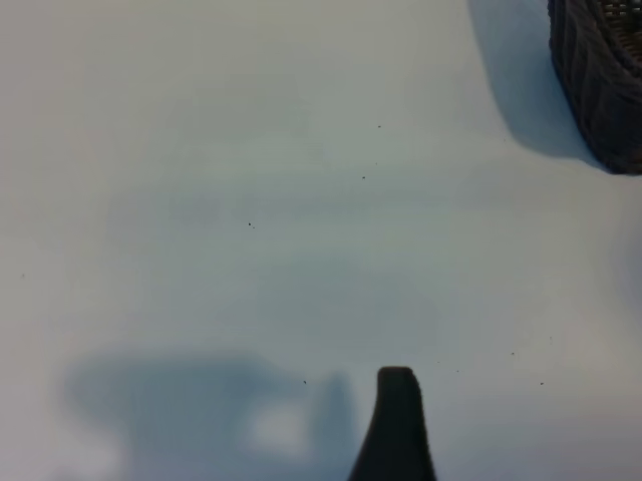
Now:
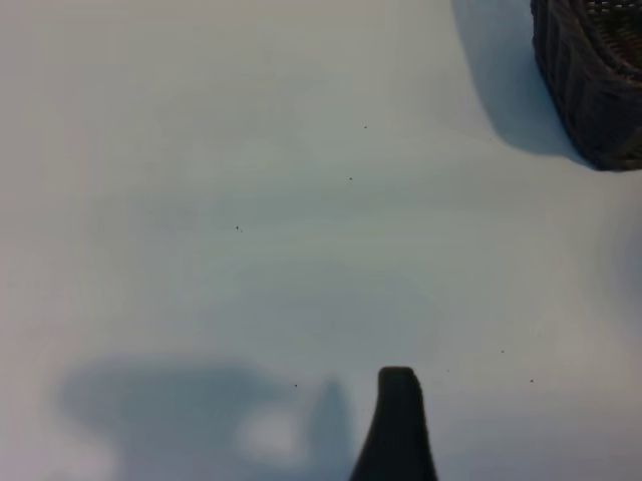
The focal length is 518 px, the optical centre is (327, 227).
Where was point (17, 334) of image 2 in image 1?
[29, 322]
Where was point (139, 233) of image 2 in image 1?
[151, 226]
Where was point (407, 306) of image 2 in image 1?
[415, 305]
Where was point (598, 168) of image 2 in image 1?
[612, 172]
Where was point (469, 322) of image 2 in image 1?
[477, 323]
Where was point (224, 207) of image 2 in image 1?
[235, 203]
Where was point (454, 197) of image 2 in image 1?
[466, 198]
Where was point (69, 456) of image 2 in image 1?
[76, 443]
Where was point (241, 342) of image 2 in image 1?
[248, 336]
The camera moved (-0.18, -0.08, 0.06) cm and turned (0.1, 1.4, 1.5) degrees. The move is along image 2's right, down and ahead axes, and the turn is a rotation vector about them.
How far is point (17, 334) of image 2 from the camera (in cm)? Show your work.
Match in image 1: (29, 322)
Lens distortion: small
Corrected for the turn = (29, 322) rotated by (-0.1, -1.4, -1.5) degrees = (14, 332)
Disparity in x = 14 - 17 = -3 px, too small to triangulate
Depth by eye ≈ 30.8 cm
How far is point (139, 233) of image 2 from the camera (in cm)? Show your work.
Match in image 1: (151, 226)
Lens distortion: small
Corrected for the turn = (151, 226) rotated by (-0.1, -1.4, -1.5) degrees = (137, 232)
Disparity in x = 137 - 139 = -2 px, too small to triangulate
Depth by eye ≈ 34.1 cm
